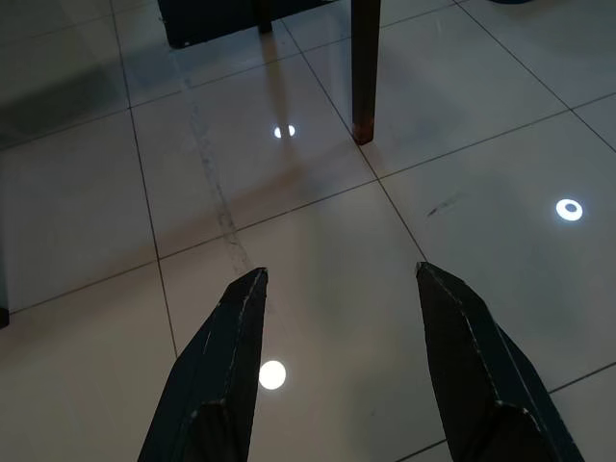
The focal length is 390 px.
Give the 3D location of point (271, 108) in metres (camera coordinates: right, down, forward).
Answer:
(-0.103, -0.354, 1.101)

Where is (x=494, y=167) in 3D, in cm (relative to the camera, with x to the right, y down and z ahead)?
(44.6, -15.9, 93.7)

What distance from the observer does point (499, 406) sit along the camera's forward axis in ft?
0.220

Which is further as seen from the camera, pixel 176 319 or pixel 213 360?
pixel 176 319

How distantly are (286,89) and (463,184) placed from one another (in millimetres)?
563

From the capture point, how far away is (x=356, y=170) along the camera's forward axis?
97.3cm

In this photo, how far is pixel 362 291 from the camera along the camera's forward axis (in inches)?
32.75

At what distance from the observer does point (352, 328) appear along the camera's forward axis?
799mm

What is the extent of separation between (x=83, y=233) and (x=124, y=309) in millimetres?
245

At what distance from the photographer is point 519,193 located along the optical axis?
899 mm

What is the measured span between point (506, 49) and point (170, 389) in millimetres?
1338

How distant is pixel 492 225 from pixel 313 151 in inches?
18.30

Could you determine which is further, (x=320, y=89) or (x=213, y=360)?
(x=320, y=89)

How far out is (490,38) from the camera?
1152 mm

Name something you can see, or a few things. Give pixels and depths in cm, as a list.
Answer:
- table leg (364,72): 83.0 cm

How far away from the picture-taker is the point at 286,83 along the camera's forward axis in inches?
45.07

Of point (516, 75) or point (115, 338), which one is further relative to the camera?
point (516, 75)

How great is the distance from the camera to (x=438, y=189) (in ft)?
3.039
